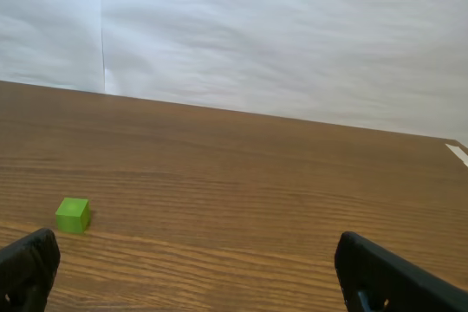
Query: How much distance separates the camera from the green cube, in mm? Reply in plain English.
Result: The green cube sits 302 mm from the camera.
Query: How far do I need to slide sideways to line up with the green cube, in mm? Reply in plain English.
Result: The left/right gap between the gripper fingers and the green cube measures 135 mm left.
